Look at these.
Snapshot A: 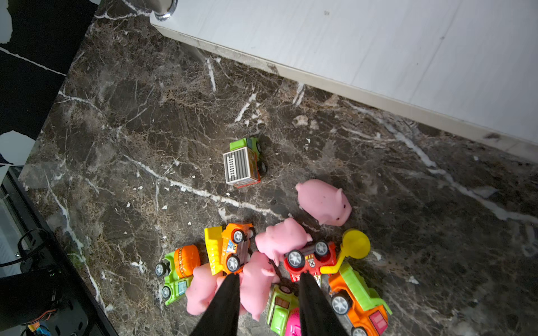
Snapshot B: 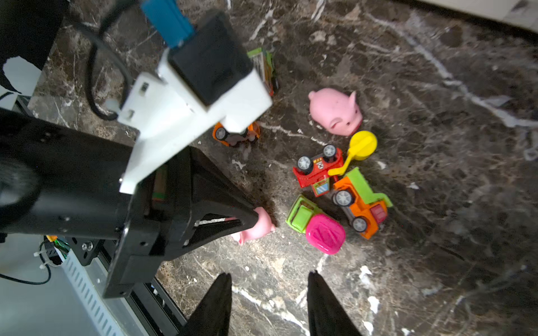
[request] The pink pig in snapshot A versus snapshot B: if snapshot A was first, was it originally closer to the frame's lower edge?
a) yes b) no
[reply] a
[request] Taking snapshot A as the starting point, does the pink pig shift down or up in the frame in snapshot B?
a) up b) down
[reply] a
